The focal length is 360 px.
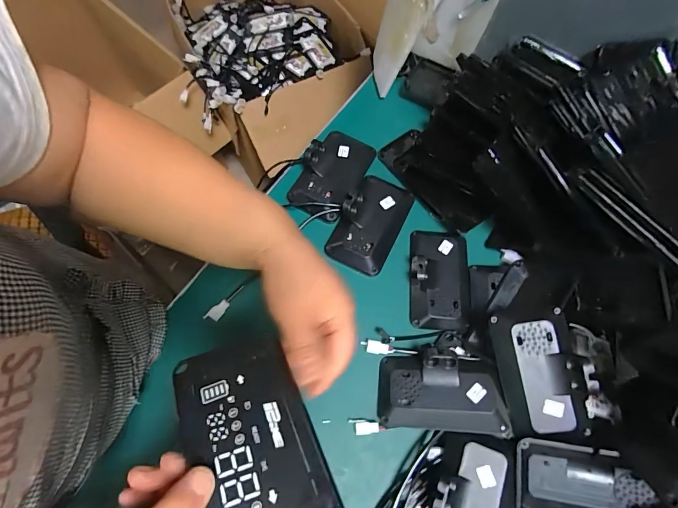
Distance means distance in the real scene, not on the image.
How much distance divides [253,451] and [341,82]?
1.048 meters

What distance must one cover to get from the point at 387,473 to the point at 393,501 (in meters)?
0.031

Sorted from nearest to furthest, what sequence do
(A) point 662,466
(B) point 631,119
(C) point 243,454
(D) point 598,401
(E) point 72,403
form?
(C) point 243,454, (E) point 72,403, (A) point 662,466, (D) point 598,401, (B) point 631,119

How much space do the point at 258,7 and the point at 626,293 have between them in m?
1.333

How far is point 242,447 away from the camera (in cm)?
24.7

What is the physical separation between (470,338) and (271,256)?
1.120ft

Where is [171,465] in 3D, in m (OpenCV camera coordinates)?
(-0.113, 0.143, 0.242)

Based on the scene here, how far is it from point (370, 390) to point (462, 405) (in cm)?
11.9

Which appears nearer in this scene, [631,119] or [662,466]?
[662,466]

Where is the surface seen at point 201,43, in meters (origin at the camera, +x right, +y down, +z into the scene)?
(-0.456, -0.699, 1.189)

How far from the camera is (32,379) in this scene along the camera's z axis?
0.234 meters

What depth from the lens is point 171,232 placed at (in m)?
0.309

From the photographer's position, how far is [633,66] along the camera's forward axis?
47.6cm

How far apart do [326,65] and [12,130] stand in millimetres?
1010

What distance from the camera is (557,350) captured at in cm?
42.7

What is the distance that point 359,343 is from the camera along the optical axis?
1.666ft

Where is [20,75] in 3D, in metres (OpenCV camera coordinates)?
(-0.203, -0.114, 0.228)

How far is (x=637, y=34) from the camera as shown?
19.04 inches

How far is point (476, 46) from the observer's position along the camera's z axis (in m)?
0.603

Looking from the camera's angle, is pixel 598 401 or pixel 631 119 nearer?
pixel 598 401

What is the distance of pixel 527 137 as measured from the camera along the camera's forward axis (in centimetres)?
47.8

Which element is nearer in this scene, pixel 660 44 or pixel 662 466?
pixel 662 466

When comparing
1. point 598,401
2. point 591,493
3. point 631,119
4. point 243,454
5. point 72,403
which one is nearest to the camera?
point 243,454
